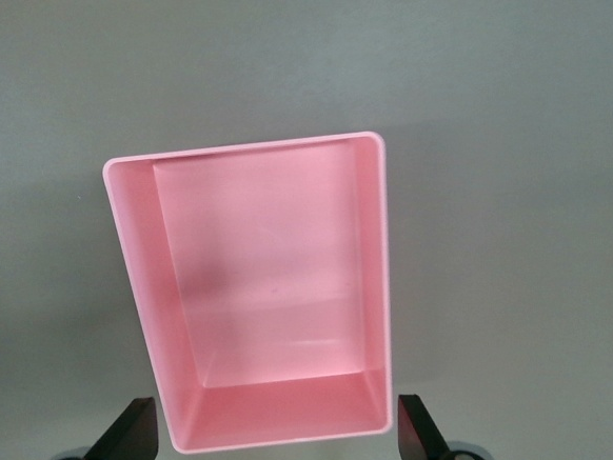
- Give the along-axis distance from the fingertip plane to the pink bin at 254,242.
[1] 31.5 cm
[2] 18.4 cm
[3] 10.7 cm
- 1
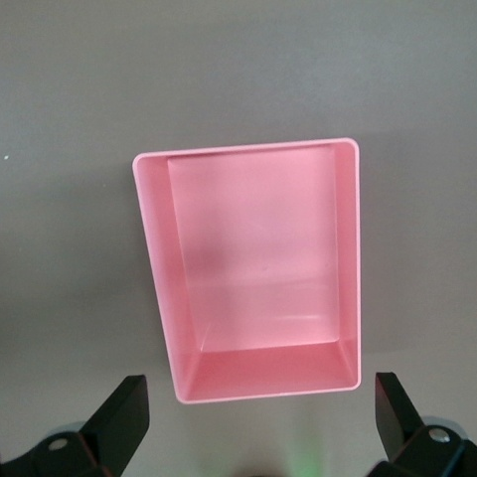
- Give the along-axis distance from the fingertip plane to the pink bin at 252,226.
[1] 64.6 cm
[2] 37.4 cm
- 2
